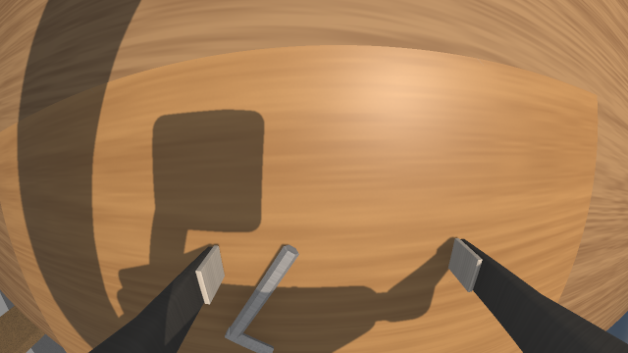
Laterally, the hex key near (259,300) lies away from the gripper tips by 33 mm to the left.
The hex key near (259,300) sits 91 mm from the camera.
Relative to the gripper, the surface at (409,16) is on the right.
Moving straight along its axis, the tool tip reaches the level of the surface at (333,18) after 6 mm.
